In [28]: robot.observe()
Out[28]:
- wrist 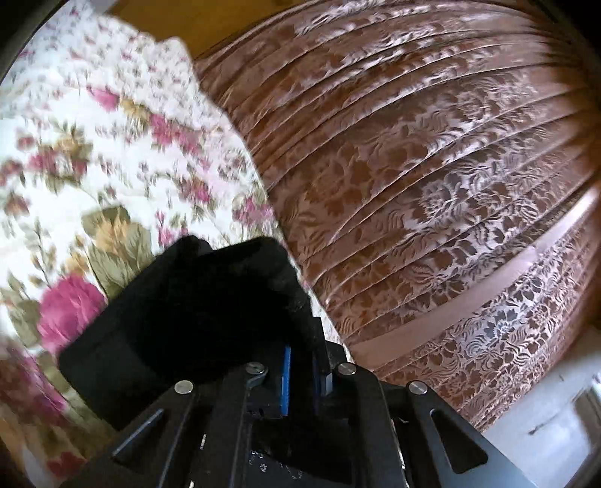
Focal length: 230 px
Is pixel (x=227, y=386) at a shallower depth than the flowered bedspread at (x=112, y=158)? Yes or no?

Yes.

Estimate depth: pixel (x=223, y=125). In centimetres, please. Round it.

49 centimeters.

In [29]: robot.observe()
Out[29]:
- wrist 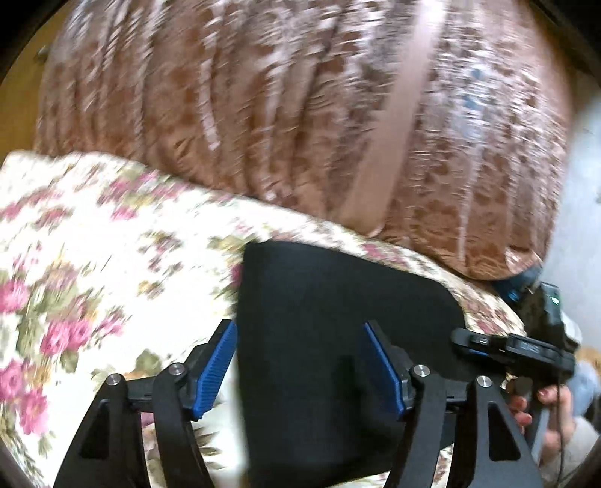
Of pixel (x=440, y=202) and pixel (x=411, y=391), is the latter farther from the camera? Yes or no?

No.

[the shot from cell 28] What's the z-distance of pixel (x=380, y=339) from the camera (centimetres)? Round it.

69 centimeters.

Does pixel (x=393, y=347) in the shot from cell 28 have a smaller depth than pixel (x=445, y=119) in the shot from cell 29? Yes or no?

No.

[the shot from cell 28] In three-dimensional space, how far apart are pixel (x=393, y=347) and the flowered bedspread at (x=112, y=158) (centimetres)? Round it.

81 centimeters.

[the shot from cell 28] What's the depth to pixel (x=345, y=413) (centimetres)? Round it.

7 centimeters.

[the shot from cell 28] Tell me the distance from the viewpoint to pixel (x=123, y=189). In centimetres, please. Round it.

16 centimeters.

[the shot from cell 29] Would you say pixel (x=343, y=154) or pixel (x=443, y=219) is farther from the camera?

Pixel (x=443, y=219).

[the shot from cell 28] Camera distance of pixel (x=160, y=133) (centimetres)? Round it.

26 centimeters.

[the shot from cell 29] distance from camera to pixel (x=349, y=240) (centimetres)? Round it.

55 centimeters.

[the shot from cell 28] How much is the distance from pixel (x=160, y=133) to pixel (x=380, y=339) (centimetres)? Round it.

77 centimeters.

